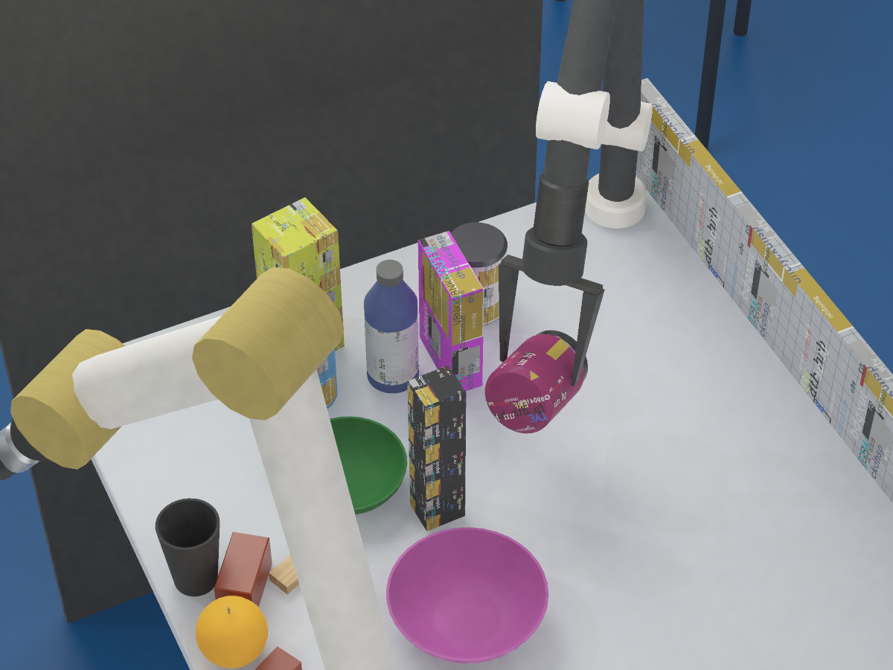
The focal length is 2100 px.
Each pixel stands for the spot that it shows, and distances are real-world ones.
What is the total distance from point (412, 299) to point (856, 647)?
0.617 m

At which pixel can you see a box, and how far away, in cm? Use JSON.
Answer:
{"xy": [451, 309], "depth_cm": 233.8}

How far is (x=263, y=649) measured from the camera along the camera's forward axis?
85.89 inches

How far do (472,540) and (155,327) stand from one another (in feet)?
2.757

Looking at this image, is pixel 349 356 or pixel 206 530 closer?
pixel 206 530

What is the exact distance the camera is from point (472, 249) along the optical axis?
2.451 metres

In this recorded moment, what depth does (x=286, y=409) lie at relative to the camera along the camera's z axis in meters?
1.612

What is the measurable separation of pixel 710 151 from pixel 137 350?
251.3 centimetres

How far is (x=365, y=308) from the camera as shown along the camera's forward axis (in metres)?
2.369

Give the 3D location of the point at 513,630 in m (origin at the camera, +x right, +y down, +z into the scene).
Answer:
(0.071, 0.311, 2.211)

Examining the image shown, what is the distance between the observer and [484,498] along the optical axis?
7.688 feet

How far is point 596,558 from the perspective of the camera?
228.7cm

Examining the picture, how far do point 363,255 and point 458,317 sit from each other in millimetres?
700

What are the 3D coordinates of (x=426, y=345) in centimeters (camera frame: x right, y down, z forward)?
(-2.3, 1.3, 248.5)

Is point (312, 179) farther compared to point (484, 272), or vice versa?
point (312, 179)

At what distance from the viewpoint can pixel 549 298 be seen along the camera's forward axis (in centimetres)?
254.8

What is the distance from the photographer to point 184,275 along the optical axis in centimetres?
289.4
